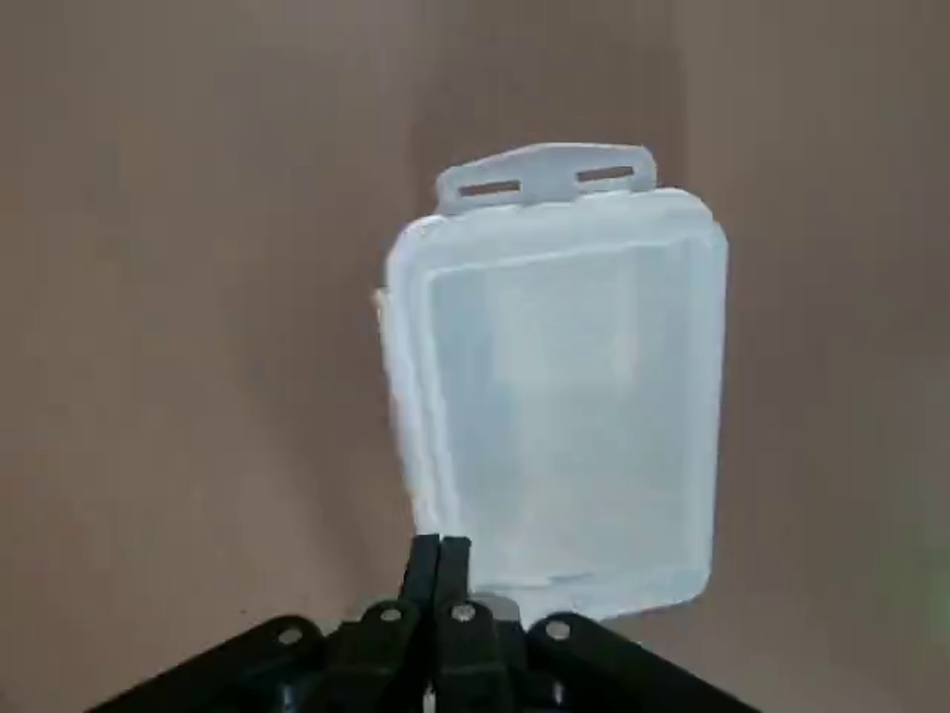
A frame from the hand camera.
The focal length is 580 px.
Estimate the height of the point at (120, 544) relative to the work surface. Its height is 0.0 cm.
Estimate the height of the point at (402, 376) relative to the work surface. It's 11.5 cm up.
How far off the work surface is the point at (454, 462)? It's 11.4 cm up.
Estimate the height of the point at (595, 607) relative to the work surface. Its height is 11.2 cm.
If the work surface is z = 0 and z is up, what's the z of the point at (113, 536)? Its height is 0.0 cm.
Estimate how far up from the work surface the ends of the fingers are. I'd estimate 25.2 cm.
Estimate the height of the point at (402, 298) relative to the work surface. It's 11.7 cm up.
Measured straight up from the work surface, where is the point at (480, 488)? It's 11.3 cm up.
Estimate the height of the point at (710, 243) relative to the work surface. It's 12.0 cm up.
